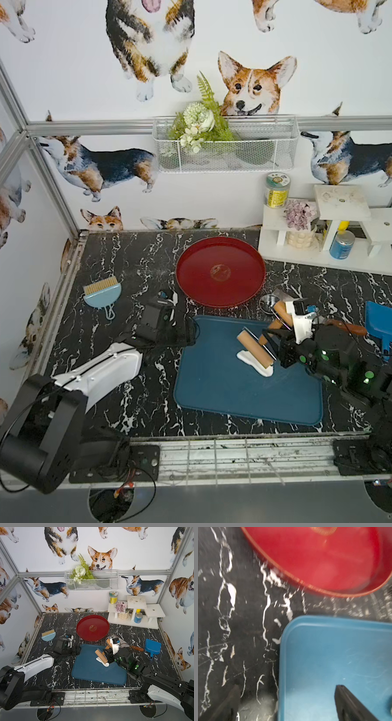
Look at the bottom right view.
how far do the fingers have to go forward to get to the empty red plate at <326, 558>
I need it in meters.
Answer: Approx. 0.165 m.
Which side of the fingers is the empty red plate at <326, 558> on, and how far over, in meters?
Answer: Right: 0.062 m.
